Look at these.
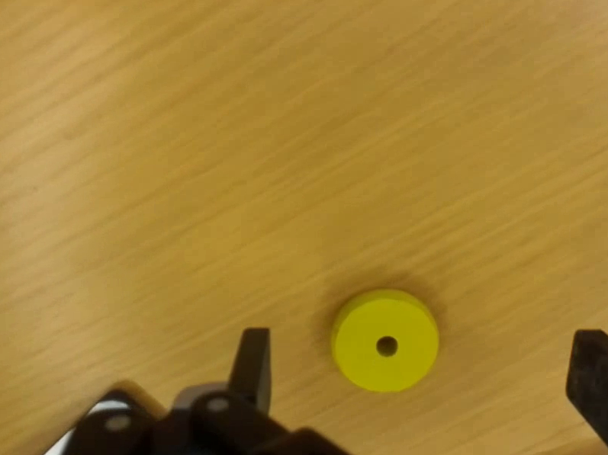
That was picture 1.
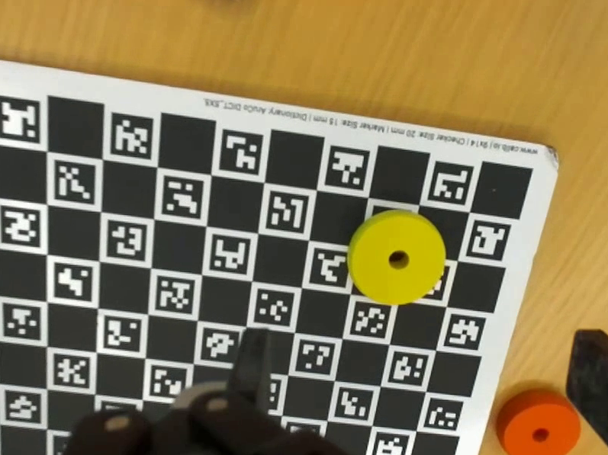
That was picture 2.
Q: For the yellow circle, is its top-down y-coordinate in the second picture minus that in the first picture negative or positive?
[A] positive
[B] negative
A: [B]
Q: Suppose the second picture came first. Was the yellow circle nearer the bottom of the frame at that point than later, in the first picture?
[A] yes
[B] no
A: [B]
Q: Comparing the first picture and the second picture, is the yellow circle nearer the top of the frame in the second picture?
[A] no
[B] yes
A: [B]
